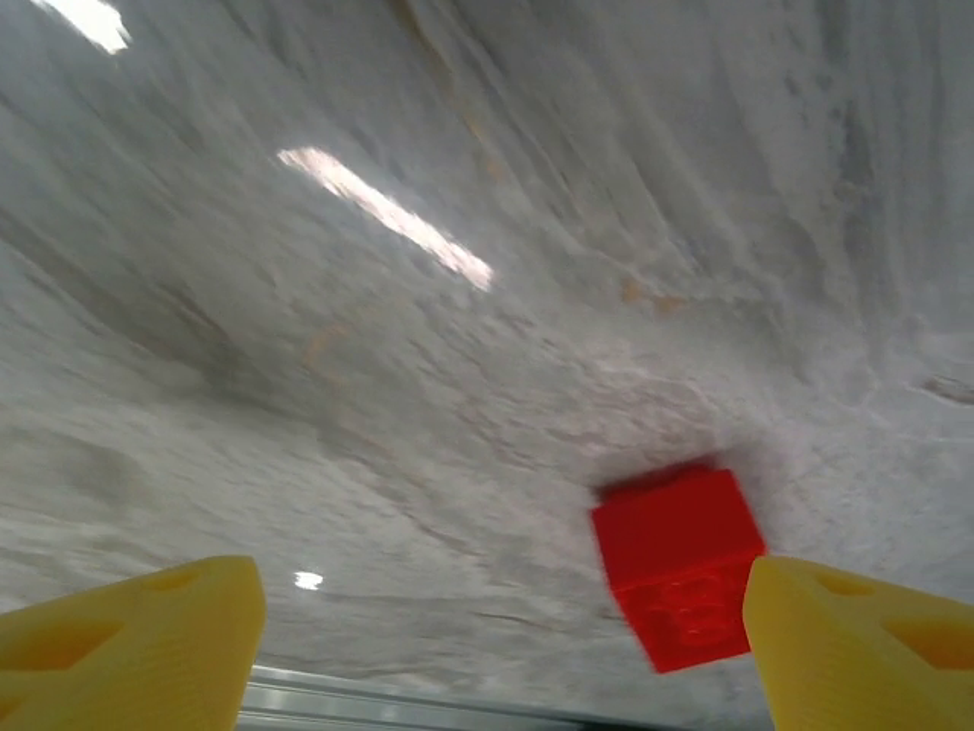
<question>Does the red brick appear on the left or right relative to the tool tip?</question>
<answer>right</answer>
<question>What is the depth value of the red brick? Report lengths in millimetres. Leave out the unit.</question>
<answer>116</answer>
